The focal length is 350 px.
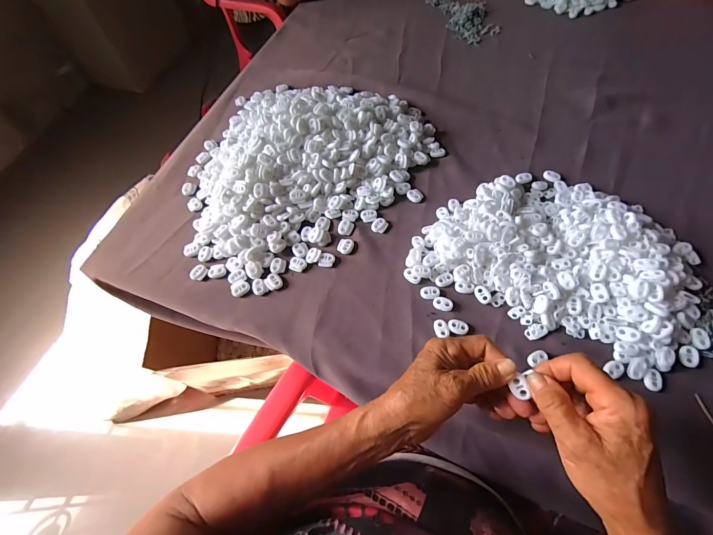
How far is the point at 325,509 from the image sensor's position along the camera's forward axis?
1.024ft

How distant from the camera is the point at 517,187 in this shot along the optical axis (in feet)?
1.536

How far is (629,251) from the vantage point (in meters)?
0.396

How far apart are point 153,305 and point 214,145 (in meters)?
0.271

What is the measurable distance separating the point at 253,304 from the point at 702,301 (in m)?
0.513

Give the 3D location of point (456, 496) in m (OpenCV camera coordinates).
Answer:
(0.091, 0.209, 0.317)

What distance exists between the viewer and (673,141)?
510 mm

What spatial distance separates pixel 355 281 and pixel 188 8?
1.682 metres

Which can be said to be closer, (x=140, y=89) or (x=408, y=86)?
(x=408, y=86)

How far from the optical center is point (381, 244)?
453 millimetres

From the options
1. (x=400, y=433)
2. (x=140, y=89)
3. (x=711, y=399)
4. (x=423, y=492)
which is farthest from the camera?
(x=140, y=89)

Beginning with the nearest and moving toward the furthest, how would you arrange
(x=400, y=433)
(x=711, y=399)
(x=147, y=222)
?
(x=400, y=433) < (x=711, y=399) < (x=147, y=222)

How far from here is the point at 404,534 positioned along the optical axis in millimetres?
276

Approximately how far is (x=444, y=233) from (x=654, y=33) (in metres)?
0.606

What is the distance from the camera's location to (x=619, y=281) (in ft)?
1.272

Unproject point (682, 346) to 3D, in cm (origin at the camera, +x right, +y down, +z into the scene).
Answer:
(34.6, 8.4, 36.8)

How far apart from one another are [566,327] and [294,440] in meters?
0.310

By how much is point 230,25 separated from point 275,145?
770 millimetres

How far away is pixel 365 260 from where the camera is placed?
0.445 metres

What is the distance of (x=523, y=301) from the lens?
397mm

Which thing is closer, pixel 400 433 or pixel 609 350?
pixel 400 433

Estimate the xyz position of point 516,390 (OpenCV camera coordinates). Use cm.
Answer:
(12.9, 10.0, 28.2)
